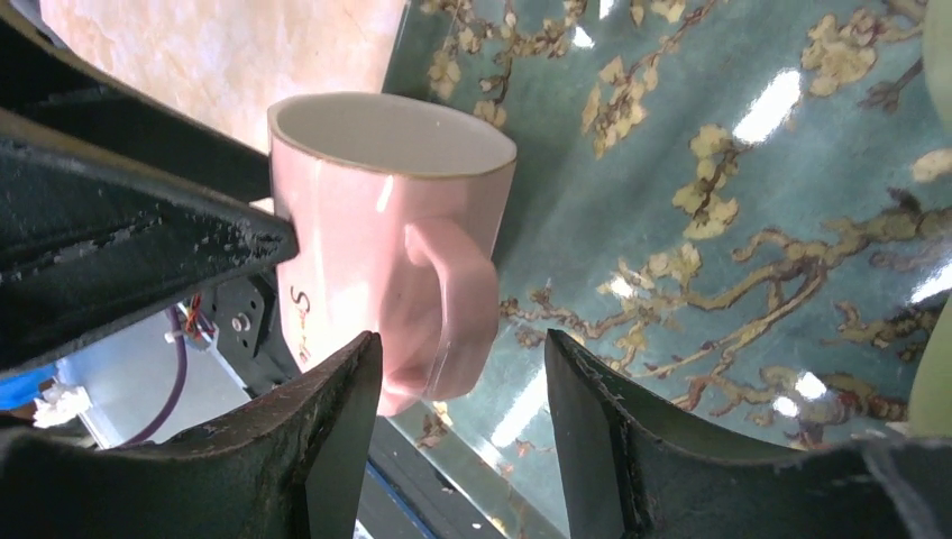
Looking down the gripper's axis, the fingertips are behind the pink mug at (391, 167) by 2.8 centimetres.
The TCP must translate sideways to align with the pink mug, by 1.9 centimetres to the left.
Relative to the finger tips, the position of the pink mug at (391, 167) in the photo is higher.
